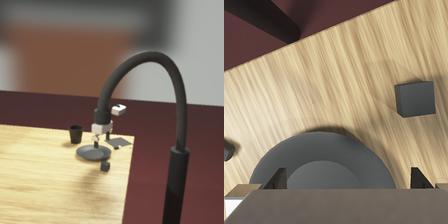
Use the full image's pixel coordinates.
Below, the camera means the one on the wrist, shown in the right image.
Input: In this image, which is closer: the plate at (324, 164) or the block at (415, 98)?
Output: block
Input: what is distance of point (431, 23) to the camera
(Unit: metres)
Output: 0.21
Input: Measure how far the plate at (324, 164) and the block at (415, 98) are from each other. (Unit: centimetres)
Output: 12
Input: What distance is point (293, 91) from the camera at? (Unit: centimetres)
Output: 23
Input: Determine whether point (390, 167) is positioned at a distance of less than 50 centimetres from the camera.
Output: Yes.
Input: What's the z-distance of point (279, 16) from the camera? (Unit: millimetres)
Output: 660
